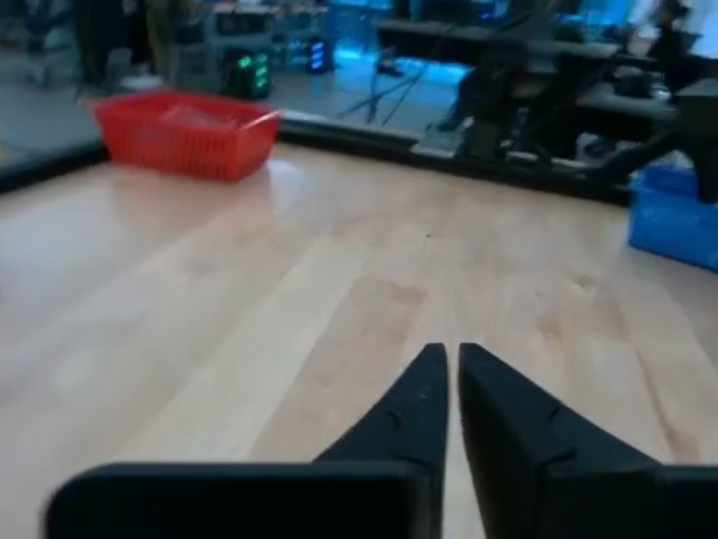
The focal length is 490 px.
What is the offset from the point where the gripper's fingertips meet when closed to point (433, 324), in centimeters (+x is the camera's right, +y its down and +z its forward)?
(2.7, 1.4, 19.4)

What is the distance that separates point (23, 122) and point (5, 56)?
1332 mm

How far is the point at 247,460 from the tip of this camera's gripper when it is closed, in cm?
13.1

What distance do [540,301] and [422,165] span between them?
297mm

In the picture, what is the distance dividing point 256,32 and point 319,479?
4.618m

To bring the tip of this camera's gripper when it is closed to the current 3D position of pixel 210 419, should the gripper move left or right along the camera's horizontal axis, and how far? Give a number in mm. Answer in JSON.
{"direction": "left", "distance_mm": 86}

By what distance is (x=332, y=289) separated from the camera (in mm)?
328

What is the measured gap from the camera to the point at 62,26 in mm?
3723

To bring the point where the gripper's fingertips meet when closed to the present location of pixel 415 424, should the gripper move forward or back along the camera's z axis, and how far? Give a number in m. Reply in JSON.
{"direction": "back", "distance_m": 0.041}

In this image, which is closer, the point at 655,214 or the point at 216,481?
the point at 216,481

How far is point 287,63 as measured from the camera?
437.5 centimetres

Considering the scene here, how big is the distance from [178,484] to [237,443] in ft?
0.619

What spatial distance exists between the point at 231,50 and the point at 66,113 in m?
1.324

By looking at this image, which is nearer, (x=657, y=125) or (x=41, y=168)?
(x=41, y=168)

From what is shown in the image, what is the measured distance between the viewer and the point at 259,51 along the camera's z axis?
13.779 feet

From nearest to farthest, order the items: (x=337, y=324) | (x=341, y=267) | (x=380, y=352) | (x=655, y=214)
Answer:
(x=380, y=352)
(x=337, y=324)
(x=341, y=267)
(x=655, y=214)

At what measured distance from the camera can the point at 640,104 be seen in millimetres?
798

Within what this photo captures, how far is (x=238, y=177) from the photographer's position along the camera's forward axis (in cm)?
49.0

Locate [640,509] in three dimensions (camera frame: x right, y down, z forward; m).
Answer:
(0.022, 0.019, 0.035)

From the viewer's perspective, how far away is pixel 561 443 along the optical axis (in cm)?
6.0

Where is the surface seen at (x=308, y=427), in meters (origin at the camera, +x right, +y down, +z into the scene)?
(-0.022, 0.072, 0.222)

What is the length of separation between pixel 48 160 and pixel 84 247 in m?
0.157

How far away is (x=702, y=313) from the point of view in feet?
1.108

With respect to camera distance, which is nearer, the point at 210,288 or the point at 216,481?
the point at 216,481

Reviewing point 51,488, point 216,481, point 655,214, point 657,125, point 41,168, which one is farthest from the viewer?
point 657,125

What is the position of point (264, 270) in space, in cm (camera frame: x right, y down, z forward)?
(-6.5, 0.1, 34.6)

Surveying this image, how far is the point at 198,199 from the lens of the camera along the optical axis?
0.444 meters
